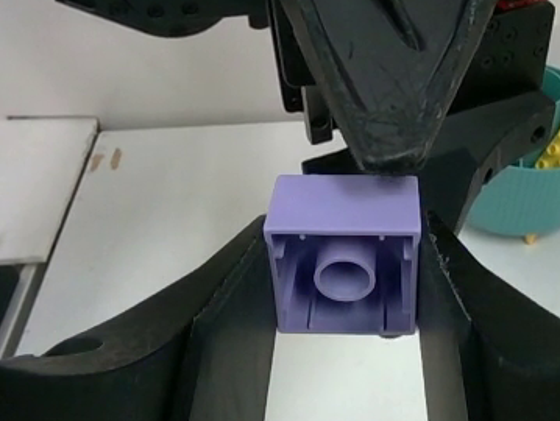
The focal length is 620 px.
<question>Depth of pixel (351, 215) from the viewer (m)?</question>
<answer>0.126 m</answer>
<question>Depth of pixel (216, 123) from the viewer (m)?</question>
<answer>0.671 m</answer>
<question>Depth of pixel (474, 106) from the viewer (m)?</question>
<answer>0.221 m</answer>
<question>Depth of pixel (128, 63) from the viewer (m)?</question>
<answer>0.625 m</answer>
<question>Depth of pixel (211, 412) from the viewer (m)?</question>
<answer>0.084 m</answer>
